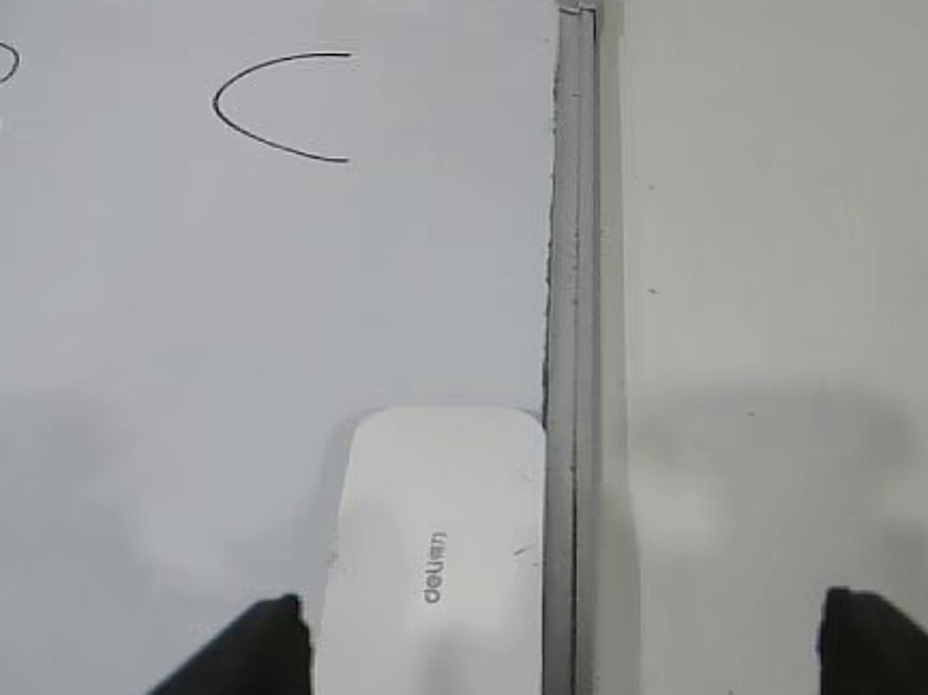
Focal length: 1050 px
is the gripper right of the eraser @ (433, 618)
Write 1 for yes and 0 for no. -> 1
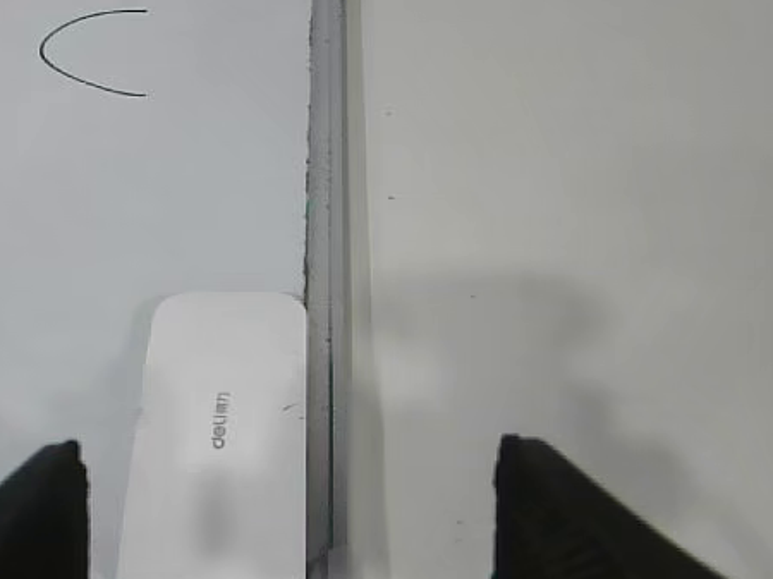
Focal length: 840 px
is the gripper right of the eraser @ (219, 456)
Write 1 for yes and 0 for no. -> 1
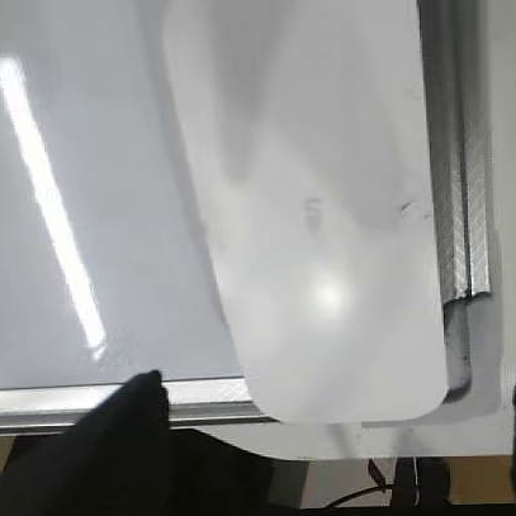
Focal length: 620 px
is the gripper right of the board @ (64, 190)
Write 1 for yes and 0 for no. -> 1
